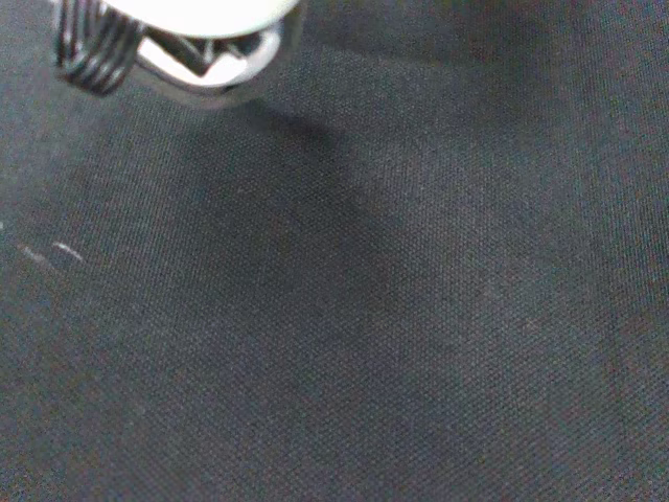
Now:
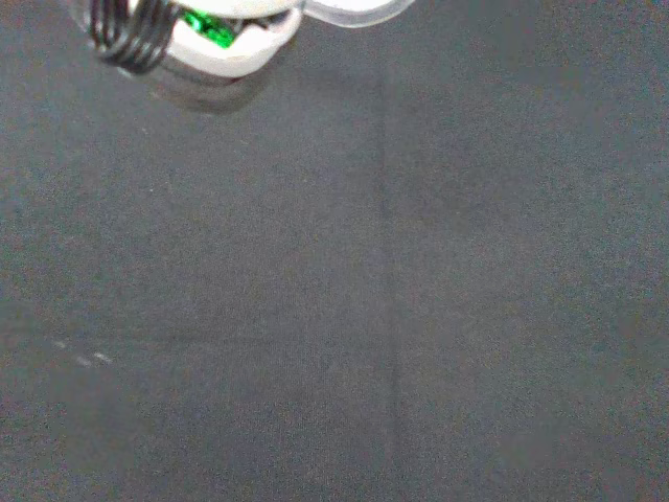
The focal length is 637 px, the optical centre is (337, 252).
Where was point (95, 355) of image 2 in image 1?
[58, 245]
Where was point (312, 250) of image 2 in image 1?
[444, 87]
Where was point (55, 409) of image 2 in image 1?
out of view
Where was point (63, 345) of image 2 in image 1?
[4, 225]
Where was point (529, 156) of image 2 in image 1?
out of view
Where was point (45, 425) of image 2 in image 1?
out of view
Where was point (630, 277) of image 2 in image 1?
out of view
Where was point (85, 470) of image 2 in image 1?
[20, 453]
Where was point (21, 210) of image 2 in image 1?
out of view
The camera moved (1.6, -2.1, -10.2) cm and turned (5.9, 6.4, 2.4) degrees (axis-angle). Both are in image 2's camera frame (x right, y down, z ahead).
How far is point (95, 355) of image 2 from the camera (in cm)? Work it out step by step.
Match in image 1: (58, 245)
Lens distortion: small
Corrected for the turn = (58, 245) rotated by (-5.9, -6.4, -2.4) degrees = (-32, 326)
Disparity in x = -32 - 95 = -127 px
Pixels from centre = -32 - 337 = -369 px
Depth = (focal length * move right - pixels from centre * move ahead) / disparity = (637 * 1.6 - (-369) * (-10.2)) / (-127) = (1019.2 - 3763.8) / (-127) = -2744.6 / (-127) = 21.6 cm
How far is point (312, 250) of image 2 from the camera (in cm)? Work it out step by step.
Match in image 1: (444, 87)
Lens distortion: small
Corrected for the turn = (444, 87) rotated by (-5.9, -6.4, -2.4) degrees = (365, 154)
Disparity in y = 154 - 250 = -96 px
Pixels from centre = 154 - 252 = -98 px
Depth = (focal length * move down - pixels from centre * move ahead) / disparity = (637 * (-2.1) - (-98) * (-10.2)) / (-96) = (-1337.7 - 999.6) / (-96) = -2337.3 / (-96) = 24.3 cm
